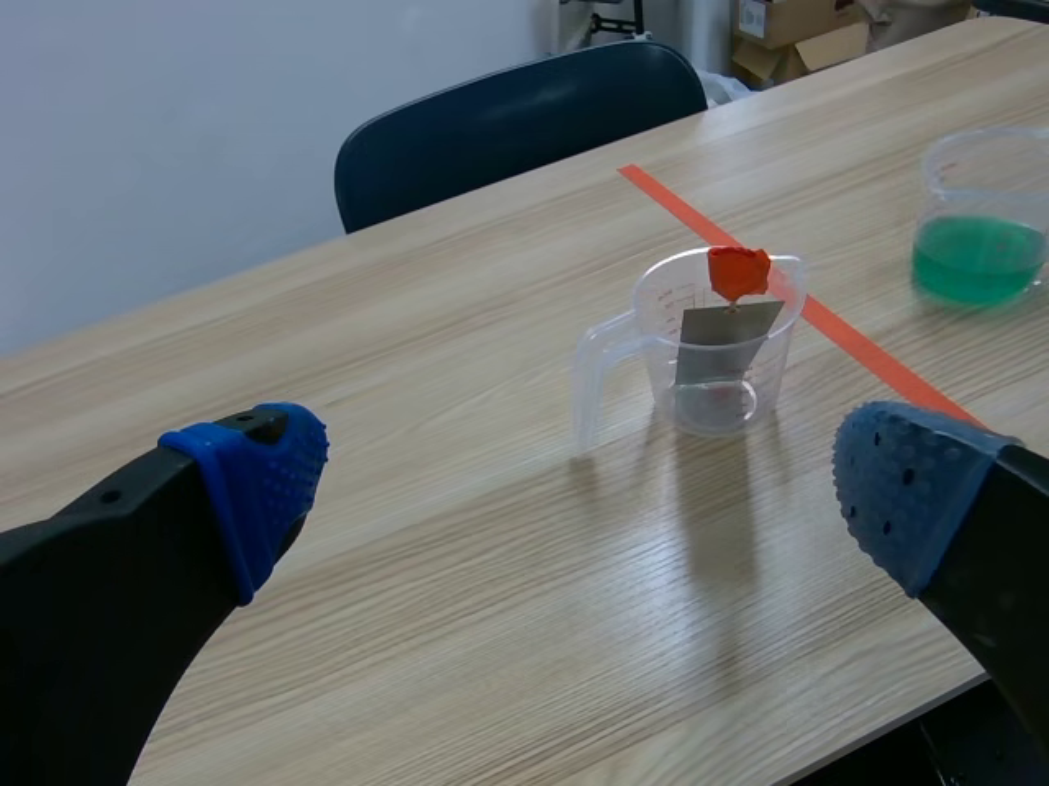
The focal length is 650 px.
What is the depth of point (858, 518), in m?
0.10
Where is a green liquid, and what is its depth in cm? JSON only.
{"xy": [977, 261], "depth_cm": 41.1}
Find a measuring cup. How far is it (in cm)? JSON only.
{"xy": [738, 392], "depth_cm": 35.1}
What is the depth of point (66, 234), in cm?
66.6
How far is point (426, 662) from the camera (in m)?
0.32
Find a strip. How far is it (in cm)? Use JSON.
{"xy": [915, 392], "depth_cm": 38.9}
